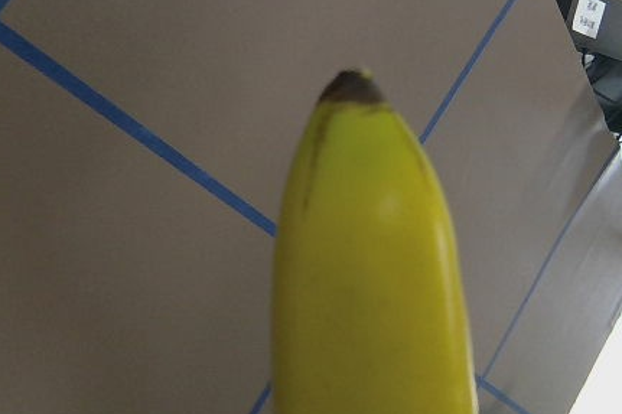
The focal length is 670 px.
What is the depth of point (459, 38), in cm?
66.3
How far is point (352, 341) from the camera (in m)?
0.12
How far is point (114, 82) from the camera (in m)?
0.43
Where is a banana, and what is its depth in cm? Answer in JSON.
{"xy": [373, 367], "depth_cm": 11.7}
